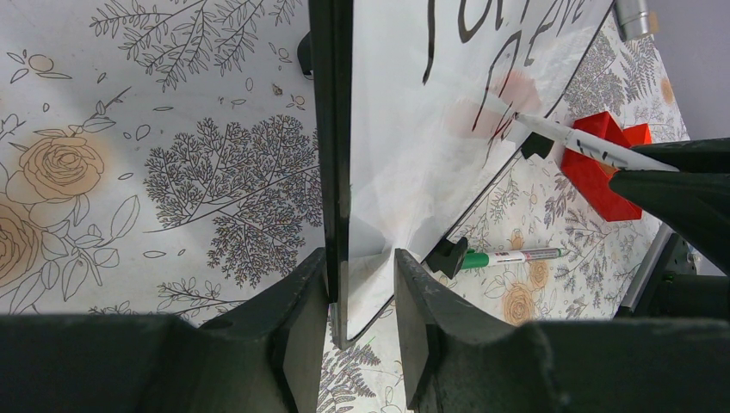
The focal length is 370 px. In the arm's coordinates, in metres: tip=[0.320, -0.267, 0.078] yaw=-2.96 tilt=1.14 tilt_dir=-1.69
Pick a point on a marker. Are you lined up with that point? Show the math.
Marker: at (478, 260)
Going straight down, the gripper lands at: (361, 257)
Offset right in the image ≈ 0.133 m
Offset up in the image ≈ 0.005 m
Image right, in the arm's axes = (cos(yaw), sin(yaw)) = (cos(-2.96), sin(-2.96)) = (-0.984, -0.181)
Image up, in the arm's axes = (-sin(yaw), cos(yaw)) = (0.181, -0.984)
Move = offset right × image right + offset up × image up = 0.133 × (-0.984, -0.181) + 0.005 × (0.181, -0.984) = (-0.130, -0.029) m
Target = tip + move = (0.320, -0.267) + (-0.130, -0.029) = (0.190, -0.296) m
Length of the move = √((-0.130)² + (-0.029)²) = 0.133 m
Lined up (within 0.02 m)? 0.133 ≥ 0.02, so no
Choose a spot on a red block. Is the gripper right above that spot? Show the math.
Red block: at (589, 174)
Going straight down, the gripper lands at: (361, 257)
Offset right in the image ≈ 0.291 m
Offset up in the image ≈ 0.092 m
Image right, in the arm's axes = (cos(yaw), sin(yaw)) = (cos(-2.96), sin(-2.96)) = (-0.984, -0.181)
Image up, in the arm's axes = (-sin(yaw), cos(yaw)) = (0.181, -0.984)
Move = offset right × image right + offset up × image up = 0.291 × (-0.984, -0.181) + 0.092 × (0.181, -0.984) = (-0.270, -0.143) m
Target = tip + move = (0.320, -0.267) + (-0.270, -0.143) = (0.050, -0.410) m
Length of the move = √((-0.270)² + (-0.143)²) = 0.306 m
Lined up (within 0.02 m)? 0.306 ≥ 0.02, so no
